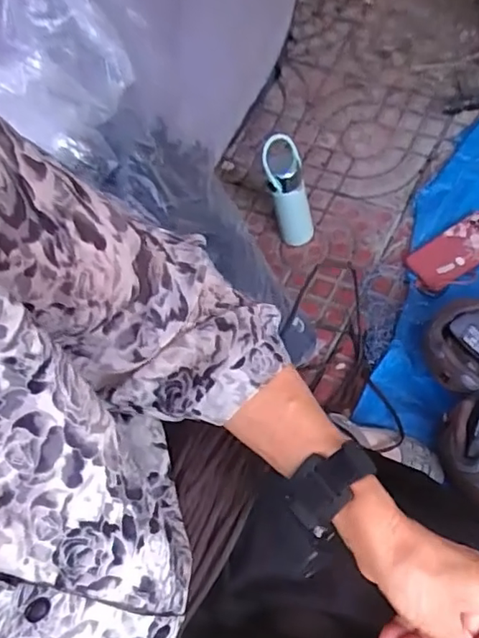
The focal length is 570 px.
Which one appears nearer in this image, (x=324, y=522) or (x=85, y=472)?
(x=85, y=472)

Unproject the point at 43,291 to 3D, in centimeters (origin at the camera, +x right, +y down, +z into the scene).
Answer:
(-8.5, -0.8, 28.7)

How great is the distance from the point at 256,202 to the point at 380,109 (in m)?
0.31

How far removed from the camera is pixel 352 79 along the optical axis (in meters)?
1.21

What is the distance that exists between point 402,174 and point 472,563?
2.863ft

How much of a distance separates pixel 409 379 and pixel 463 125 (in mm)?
517

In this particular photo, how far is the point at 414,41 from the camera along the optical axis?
1268 millimetres

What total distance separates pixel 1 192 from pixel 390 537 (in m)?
0.24

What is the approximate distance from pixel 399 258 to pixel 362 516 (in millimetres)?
707

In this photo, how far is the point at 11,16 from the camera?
659 mm

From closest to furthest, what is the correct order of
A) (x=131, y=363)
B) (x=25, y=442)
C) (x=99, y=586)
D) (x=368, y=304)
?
1. (x=25, y=442)
2. (x=99, y=586)
3. (x=131, y=363)
4. (x=368, y=304)

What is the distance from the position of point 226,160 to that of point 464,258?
492 mm

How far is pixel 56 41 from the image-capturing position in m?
0.68

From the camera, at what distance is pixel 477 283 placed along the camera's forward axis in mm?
889

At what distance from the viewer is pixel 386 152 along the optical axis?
1.11m

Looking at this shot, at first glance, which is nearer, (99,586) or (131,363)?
(99,586)

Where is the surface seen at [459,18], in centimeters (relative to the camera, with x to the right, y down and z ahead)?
(46.5, -59.5, 129.5)

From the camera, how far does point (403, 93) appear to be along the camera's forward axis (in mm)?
1182

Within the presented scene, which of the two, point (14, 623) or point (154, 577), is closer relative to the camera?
point (14, 623)

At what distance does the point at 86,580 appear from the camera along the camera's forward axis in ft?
0.95

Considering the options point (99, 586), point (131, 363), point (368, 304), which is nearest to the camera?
point (99, 586)

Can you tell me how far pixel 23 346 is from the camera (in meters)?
0.24

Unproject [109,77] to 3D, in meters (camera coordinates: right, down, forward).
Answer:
(-0.118, -0.224, 0.672)
